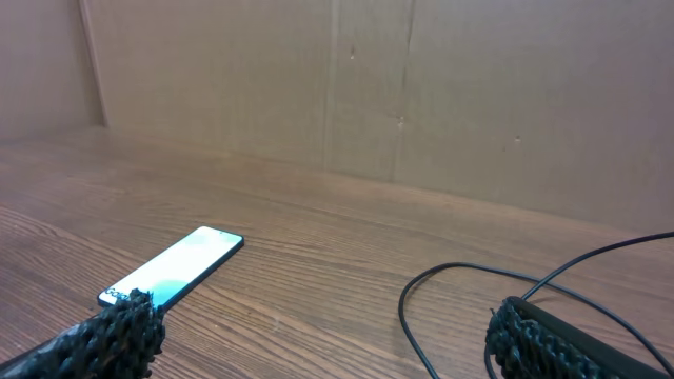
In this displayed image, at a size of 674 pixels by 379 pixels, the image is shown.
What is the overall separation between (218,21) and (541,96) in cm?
61.4

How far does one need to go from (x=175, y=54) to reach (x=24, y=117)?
0.44 metres

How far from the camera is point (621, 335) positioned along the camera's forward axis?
1.086 ft

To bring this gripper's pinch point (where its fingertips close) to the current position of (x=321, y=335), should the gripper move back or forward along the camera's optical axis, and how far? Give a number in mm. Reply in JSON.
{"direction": "forward", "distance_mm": 226}

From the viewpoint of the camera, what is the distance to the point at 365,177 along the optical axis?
0.68m

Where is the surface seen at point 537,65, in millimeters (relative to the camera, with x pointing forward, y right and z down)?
(503, 303, -182)

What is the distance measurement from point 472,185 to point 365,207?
7.83 inches

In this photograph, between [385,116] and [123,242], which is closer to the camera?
[123,242]

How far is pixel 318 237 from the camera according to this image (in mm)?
474

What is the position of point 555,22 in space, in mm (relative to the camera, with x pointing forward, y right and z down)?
(479, 314, -234)

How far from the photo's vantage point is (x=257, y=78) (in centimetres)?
70.2

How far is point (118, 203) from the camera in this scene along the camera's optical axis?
0.55 meters

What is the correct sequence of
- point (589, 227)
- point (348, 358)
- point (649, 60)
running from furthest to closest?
point (589, 227) → point (649, 60) → point (348, 358)

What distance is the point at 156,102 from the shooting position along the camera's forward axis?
83.8 cm

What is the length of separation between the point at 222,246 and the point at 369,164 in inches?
13.20

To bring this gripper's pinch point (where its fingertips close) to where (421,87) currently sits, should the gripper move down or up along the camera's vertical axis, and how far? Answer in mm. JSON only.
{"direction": "up", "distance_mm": 205}

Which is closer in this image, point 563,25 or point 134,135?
point 563,25

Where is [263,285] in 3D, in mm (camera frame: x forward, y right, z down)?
(380, -78, 109)

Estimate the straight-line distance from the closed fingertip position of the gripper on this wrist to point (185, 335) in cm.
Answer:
27.9

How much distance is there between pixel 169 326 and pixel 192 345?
3.7 cm

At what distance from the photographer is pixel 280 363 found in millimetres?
291

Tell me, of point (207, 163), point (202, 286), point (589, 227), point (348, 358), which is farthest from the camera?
point (207, 163)

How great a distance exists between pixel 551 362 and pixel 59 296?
44.4 cm

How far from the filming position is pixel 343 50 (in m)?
0.61

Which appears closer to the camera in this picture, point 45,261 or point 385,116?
point 45,261

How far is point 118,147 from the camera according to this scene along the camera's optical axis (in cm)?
80.1

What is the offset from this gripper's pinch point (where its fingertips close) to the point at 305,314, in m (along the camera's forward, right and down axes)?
(0.249, -0.028, 0.092)
